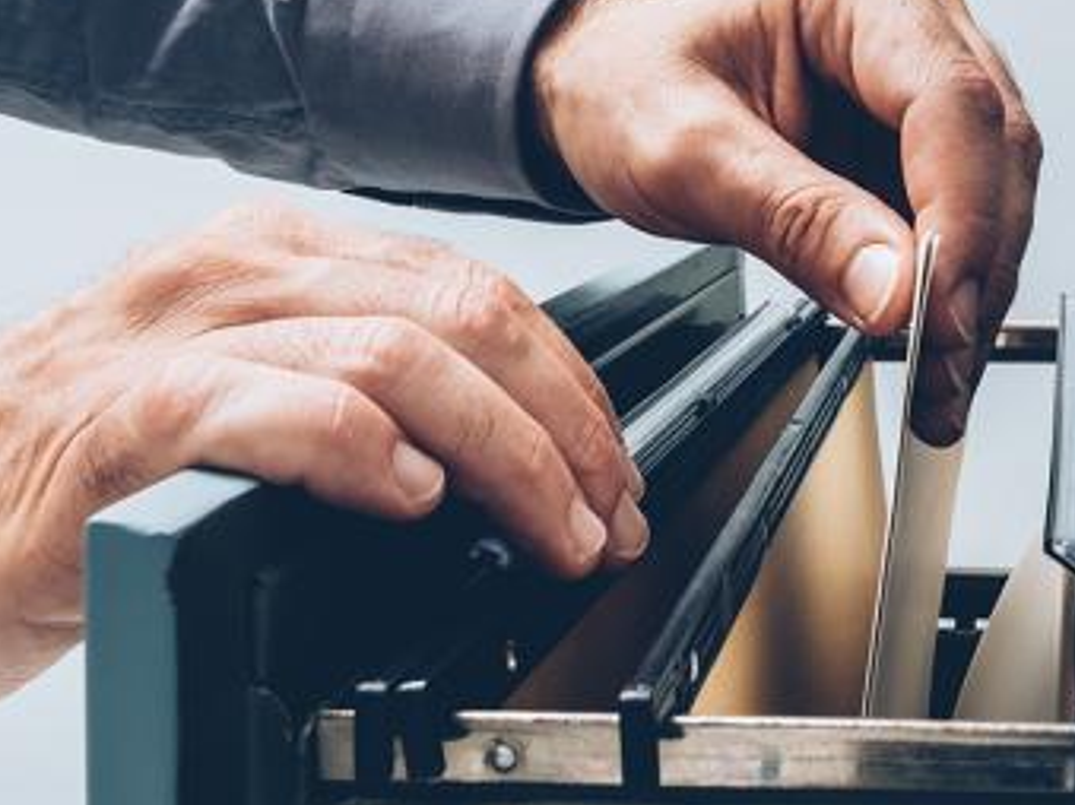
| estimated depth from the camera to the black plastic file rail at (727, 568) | 79.9 cm. |
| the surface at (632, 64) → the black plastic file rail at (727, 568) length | 32.1 cm. |
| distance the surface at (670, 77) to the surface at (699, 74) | 1.1 cm. |
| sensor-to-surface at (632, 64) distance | 107.0 cm. |
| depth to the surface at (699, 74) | 105.2 cm. |
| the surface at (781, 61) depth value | 106.9 cm. |
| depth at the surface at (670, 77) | 104.8 cm. |
